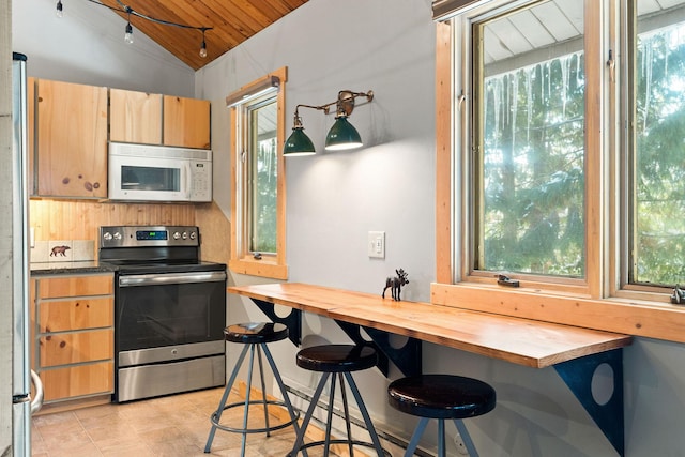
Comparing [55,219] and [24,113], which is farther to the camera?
[55,219]

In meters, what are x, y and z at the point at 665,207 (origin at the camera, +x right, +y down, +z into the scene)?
(0.97, -0.06, 1.69)

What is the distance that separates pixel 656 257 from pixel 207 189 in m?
3.33

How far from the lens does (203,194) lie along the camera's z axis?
171 inches

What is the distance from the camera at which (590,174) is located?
1824mm

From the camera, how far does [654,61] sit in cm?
171

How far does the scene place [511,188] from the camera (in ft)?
7.06

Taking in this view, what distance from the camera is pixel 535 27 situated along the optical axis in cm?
207

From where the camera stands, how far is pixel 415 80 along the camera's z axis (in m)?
2.45

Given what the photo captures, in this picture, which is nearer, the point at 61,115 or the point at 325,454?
the point at 325,454

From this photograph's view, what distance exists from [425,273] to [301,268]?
1.04 meters

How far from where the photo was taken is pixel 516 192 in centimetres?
213

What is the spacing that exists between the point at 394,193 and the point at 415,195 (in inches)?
5.8

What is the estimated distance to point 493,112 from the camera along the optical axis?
2.22 meters

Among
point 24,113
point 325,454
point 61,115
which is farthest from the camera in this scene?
point 61,115

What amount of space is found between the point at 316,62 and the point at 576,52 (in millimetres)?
1574

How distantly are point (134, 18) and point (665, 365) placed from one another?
163 inches

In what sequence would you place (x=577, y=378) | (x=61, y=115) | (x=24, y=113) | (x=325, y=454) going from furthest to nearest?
(x=61, y=115) → (x=325, y=454) → (x=577, y=378) → (x=24, y=113)

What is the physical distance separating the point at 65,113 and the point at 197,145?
935mm

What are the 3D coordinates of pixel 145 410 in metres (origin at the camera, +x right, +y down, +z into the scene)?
(-1.27, 1.17, 3.64)

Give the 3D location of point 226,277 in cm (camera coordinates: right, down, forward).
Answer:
(-85, 36, 413)

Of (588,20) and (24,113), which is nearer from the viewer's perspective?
(24,113)

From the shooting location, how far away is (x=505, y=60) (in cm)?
218
